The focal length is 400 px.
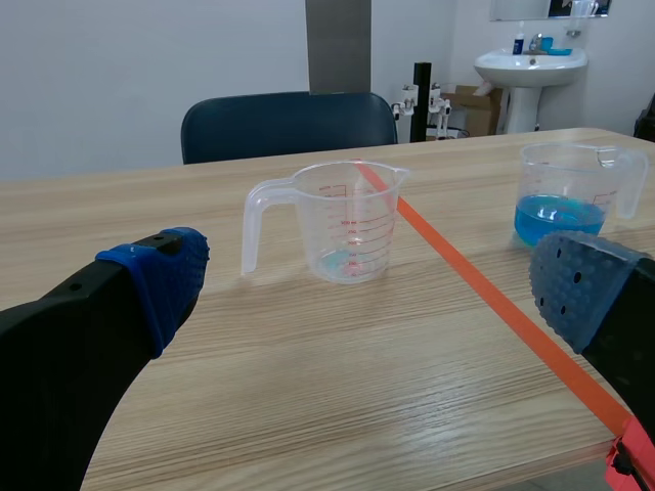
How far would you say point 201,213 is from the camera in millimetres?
487

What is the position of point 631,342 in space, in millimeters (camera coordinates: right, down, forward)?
(62, 18, 82)

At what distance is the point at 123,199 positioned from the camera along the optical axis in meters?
0.53

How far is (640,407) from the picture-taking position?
8.3cm

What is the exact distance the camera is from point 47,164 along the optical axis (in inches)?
68.48

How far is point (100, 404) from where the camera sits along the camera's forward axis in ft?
0.24

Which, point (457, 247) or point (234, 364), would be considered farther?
point (457, 247)

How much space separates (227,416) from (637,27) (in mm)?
2850

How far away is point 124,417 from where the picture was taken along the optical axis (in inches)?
9.05

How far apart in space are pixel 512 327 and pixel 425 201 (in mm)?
245

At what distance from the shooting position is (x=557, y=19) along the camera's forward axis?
2.25 m

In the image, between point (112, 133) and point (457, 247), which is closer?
point (457, 247)

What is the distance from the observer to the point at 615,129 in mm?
2343

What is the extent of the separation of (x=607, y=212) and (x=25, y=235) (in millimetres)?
599

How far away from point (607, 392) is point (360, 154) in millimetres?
520

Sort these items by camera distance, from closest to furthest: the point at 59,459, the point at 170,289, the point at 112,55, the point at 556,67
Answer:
1. the point at 59,459
2. the point at 170,289
3. the point at 112,55
4. the point at 556,67

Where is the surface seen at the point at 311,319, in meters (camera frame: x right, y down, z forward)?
(-0.015, 0.050, 0.304)

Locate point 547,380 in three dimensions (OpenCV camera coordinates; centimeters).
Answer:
(13.4, 7.9, 24.7)

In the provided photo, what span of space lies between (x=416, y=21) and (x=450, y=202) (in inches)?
84.32

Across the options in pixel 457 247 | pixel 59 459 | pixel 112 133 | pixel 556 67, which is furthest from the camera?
pixel 556 67

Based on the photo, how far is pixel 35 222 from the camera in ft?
1.55

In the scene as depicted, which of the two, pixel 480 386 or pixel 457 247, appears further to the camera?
pixel 457 247

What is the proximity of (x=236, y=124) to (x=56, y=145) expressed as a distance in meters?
1.40
